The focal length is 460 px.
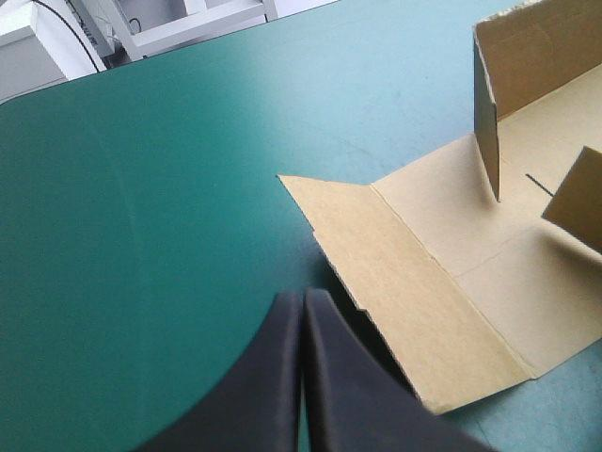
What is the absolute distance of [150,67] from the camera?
1.709ft

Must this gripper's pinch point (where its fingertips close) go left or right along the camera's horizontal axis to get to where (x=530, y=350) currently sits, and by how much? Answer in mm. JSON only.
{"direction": "right", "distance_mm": 137}

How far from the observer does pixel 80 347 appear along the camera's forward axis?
0.33 meters

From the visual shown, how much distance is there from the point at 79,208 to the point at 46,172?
0.216 feet

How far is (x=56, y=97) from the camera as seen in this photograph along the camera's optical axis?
51.3 cm

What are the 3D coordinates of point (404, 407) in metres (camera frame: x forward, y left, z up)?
(0.069, -0.016, -0.030)

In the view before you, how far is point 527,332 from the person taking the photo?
0.28 meters

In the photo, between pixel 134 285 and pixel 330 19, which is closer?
pixel 134 285

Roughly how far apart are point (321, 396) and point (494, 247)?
28.1cm

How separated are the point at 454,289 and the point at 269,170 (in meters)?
0.18

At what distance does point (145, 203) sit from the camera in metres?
0.40

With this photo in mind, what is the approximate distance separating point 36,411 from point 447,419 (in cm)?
25.9

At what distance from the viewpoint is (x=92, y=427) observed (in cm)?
29.5

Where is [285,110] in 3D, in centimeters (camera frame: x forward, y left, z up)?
(44.7, 1.1, 8.9)

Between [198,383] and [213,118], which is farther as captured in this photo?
[213,118]

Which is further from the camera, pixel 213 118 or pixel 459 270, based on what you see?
pixel 213 118

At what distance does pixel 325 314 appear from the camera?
0.10 meters

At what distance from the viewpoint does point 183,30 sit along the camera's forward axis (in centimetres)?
156.4

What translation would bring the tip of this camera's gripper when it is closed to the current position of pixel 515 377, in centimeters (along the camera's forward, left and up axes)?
(15.0, -12.4, -6.9)

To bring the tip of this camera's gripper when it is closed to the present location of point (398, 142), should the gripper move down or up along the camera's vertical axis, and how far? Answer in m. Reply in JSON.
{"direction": "up", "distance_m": 0.084}

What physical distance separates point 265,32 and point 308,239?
285mm

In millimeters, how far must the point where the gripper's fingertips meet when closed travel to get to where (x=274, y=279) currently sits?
222

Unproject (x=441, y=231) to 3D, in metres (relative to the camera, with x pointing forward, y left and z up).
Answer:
(0.336, -0.104, -0.021)

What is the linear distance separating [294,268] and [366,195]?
7.8cm

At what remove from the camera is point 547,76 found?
1.213ft
